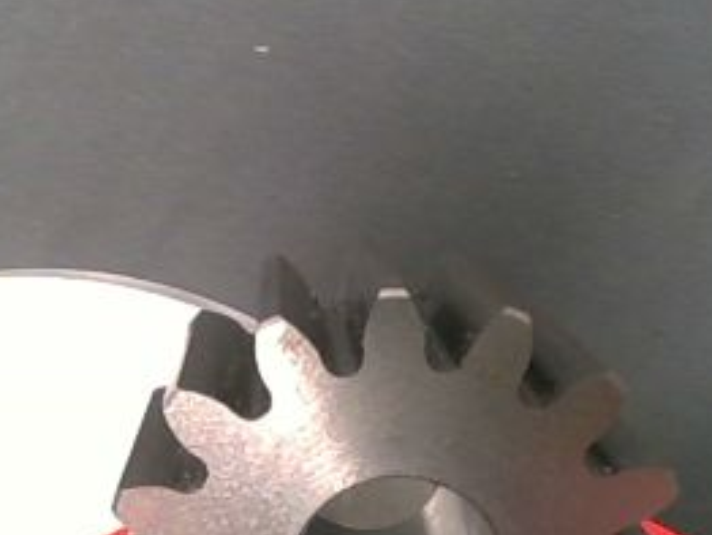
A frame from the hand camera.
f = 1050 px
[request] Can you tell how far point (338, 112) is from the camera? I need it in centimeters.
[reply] Depth: 15.2 cm.
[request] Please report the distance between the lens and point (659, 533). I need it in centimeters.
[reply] Estimated at 8.7 cm.
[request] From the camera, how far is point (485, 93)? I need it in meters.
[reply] Around 0.153 m.
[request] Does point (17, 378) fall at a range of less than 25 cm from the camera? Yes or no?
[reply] Yes.
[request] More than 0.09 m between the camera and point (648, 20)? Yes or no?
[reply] Yes.
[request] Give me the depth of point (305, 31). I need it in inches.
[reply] Roughly 5.9 in.
